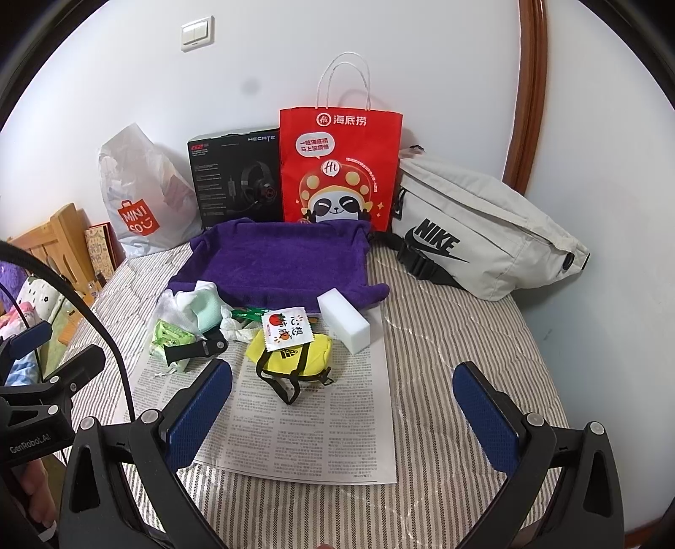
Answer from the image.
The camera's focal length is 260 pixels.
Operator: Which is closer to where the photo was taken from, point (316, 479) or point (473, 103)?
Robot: point (316, 479)
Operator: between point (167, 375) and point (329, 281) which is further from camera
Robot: point (329, 281)
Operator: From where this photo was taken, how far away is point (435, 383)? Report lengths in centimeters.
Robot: 31.1
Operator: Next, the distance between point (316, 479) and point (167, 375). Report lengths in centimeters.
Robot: 24.7
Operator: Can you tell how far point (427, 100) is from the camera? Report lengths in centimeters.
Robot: 45.3
